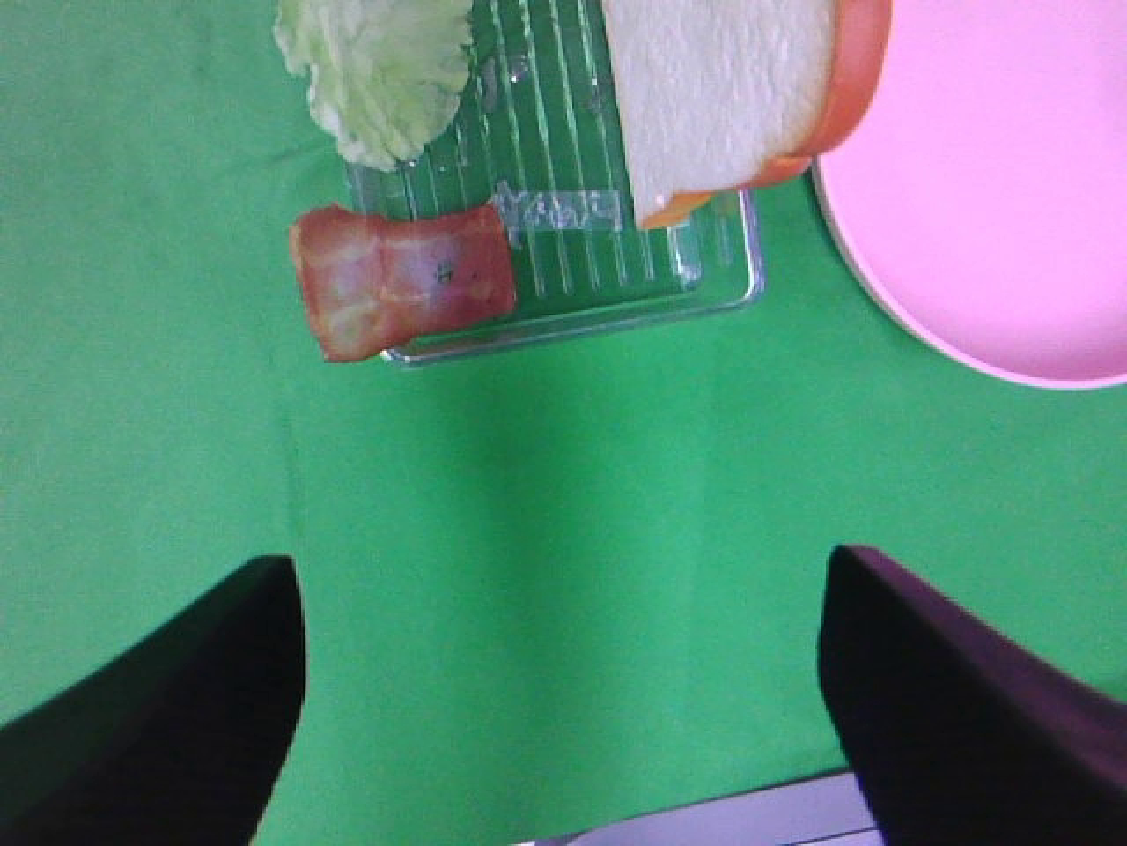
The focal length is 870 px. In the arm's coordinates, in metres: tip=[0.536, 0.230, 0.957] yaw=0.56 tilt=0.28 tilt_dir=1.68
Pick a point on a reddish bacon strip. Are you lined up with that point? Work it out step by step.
Reddish bacon strip: at (384, 282)
Where the gripper would land: (479, 400)
Error right in the image ≈ -0.034 m
Error up in the image ≈ 0.045 m
Image right, in the arm's axes = (cos(yaw), sin(yaw)) = (cos(0.56), sin(0.56)) = (0.847, 0.531)
Image up, in the arm's axes = (-sin(yaw), cos(yaw)) = (-0.531, 0.847)
Move = error right × image right + error up × image up = -0.034 × (0.847, 0.531) + 0.045 × (-0.531, 0.847) = (-0.053, 0.020) m
New position = tip + move = (0.536, 0.230) + (-0.053, 0.020) = (0.483, 0.250) m
Length of the move = √((-0.053)² + 0.020²) = 0.057 m
Lined up (within 0.02 m)? 0.057 ≥ 0.02, so no
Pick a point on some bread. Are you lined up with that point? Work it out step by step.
Bread: at (733, 89)
Where the gripper would land: (479, 400)
Error right in the image ≈ 0.068 m
Error up in the image ≈ 0.103 m
Image right, in the arm's axes = (cos(yaw), sin(yaw)) = (cos(0.56), sin(0.56)) = (0.847, 0.531)
Image up, in the arm's axes = (-sin(yaw), cos(yaw)) = (-0.531, 0.847)
Move = error right × image right + error up × image up = 0.068 × (0.847, 0.531) + 0.103 × (-0.531, 0.847) = (0.003, 0.123) m
New position = tip + move = (0.536, 0.230) + (0.003, 0.123) = (0.539, 0.353) m
Length of the move = √(0.003² + 0.123²) = 0.123 m
Lined up (within 0.02 m)? 0.123 ≥ 0.02, so no
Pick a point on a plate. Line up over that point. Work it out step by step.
Plate: at (972, 198)
Where the gripper would land: (479, 400)
Error right in the image ≈ 0.197 m
Error up in the image ≈ 0.083 m
Image right, in the arm's axes = (cos(yaw), sin(yaw)) = (cos(0.56), sin(0.56)) = (0.847, 0.531)
Image up, in the arm's axes = (-sin(yaw), cos(yaw)) = (-0.531, 0.847)
Move = error right × image right + error up × image up = 0.197 × (0.847, 0.531) + 0.083 × (-0.531, 0.847) = (0.123, 0.175) m
New position = tip + move = (0.536, 0.230) + (0.123, 0.175) = (0.659, 0.405) m
Length of the move = √(0.123² + 0.175²) = 0.214 m
Lined up before moving (within 0.02 m)? 0.214 ≥ 0.02, so no
